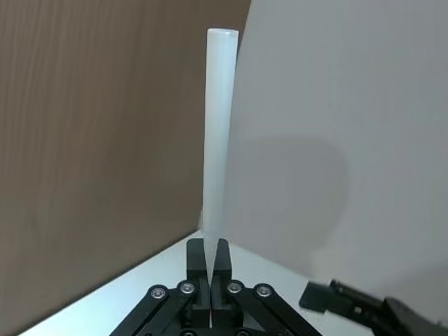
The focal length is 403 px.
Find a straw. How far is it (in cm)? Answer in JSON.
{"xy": [218, 131], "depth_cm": 14.7}
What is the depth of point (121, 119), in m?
0.516
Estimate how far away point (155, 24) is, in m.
0.511
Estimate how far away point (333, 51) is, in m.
0.661
